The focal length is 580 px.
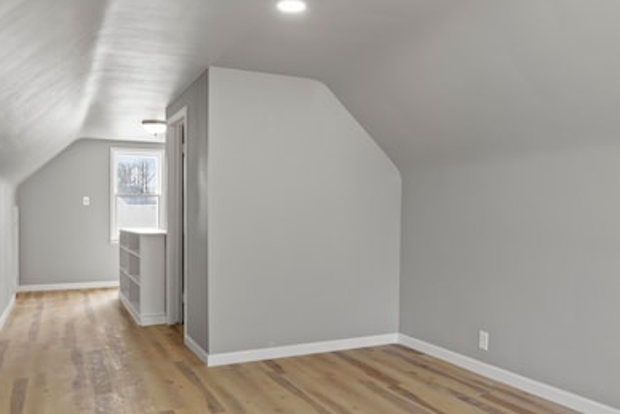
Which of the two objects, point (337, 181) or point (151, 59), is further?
point (337, 181)

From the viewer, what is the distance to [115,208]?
888 centimetres

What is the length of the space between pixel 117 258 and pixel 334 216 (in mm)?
5156

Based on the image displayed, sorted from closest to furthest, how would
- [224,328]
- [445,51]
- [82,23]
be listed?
[82,23]
[445,51]
[224,328]

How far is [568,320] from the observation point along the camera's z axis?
140 inches

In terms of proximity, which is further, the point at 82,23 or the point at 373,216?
the point at 373,216

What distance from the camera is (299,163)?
187 inches

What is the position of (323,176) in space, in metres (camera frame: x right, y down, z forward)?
(0.11, -0.25, 4.85)

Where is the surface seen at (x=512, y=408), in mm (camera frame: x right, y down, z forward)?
(1233, 1229, 3494)

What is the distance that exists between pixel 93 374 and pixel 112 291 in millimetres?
4396

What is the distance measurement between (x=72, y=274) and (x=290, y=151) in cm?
535

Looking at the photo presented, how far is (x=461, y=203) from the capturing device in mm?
4443

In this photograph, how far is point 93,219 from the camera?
875cm

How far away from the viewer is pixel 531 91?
3358 millimetres

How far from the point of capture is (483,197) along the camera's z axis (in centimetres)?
423

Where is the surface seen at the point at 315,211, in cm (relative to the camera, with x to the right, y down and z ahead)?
(5, 4, 481)

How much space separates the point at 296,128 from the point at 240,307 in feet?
4.97

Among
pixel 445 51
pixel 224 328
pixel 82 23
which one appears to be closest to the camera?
pixel 82 23

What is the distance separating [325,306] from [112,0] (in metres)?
2.93

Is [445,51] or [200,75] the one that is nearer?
[445,51]

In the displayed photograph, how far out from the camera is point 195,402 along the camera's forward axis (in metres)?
3.60

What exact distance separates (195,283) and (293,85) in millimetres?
1843

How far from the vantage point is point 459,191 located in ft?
14.6
